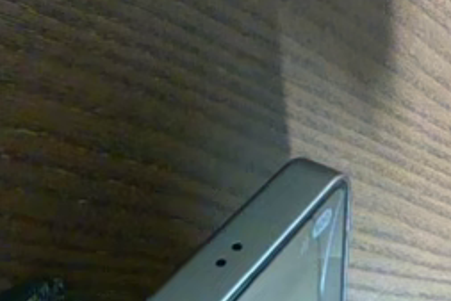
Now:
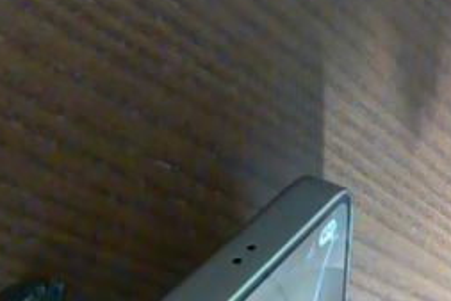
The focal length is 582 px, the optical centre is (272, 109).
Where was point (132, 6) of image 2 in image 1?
out of view
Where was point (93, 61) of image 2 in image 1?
out of view
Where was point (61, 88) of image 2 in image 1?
out of view
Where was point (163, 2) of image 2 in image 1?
out of view
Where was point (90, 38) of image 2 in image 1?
out of view
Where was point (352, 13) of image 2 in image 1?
out of view
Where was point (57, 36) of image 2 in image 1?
out of view
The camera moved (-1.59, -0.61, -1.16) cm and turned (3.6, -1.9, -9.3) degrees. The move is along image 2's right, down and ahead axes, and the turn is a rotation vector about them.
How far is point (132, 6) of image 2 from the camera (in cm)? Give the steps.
Match in image 1: out of view, so can't triangulate
Estimated depth ≈ 8.8 cm
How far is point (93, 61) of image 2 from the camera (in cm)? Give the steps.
Match in image 1: out of view, so can't triangulate
Estimated depth ≈ 8.7 cm
